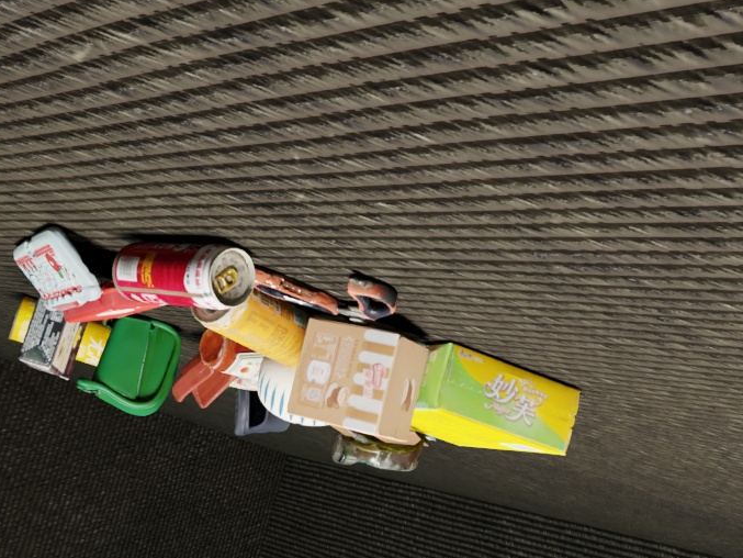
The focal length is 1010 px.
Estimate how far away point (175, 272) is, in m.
0.83
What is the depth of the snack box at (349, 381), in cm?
93.3
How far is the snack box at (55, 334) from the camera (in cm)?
124.7
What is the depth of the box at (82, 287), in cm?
103.7
